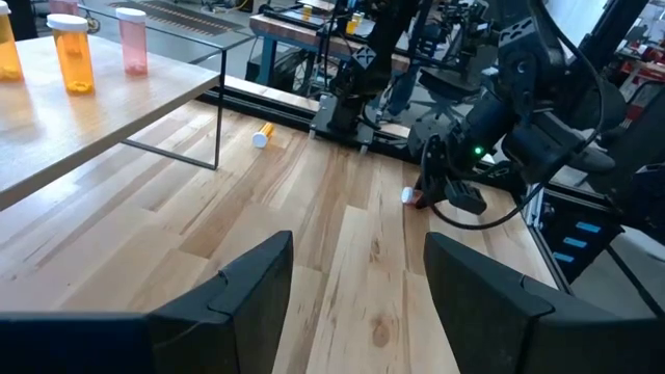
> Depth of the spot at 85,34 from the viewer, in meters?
~0.288 m.
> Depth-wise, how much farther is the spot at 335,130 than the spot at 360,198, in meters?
~0.135 m.
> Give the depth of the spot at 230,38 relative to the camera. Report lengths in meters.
~3.969 m.
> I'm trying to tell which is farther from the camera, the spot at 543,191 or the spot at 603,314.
The spot at 543,191.
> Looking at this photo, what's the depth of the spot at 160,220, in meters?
~0.398 m.
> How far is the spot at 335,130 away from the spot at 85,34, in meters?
~0.437 m.
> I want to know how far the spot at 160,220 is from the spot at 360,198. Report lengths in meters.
~0.282 m.
